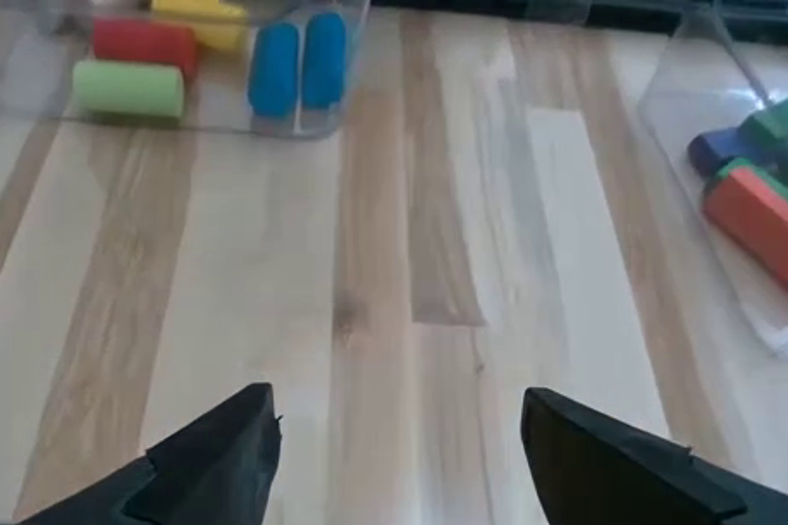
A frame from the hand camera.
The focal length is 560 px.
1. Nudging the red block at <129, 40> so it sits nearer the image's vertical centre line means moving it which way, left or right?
right
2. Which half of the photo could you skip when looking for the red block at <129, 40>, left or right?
right
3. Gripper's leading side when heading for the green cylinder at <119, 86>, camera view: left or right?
left
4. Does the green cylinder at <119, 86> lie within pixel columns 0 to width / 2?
yes
